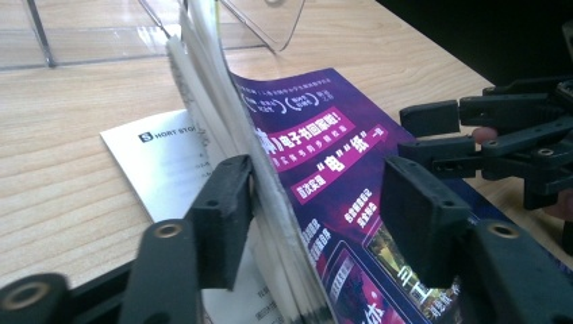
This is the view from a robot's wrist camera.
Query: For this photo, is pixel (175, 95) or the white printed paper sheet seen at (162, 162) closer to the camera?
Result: The closer one is the white printed paper sheet seen at (162, 162).
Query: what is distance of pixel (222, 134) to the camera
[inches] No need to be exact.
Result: I'd estimate 5 inches.
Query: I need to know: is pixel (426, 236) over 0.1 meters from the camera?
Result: No
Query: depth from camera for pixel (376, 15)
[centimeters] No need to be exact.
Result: Estimated at 41 centimeters.
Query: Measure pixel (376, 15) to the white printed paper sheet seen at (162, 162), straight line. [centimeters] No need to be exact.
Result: 38 centimeters
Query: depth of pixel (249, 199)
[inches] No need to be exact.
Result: I'd say 4 inches.
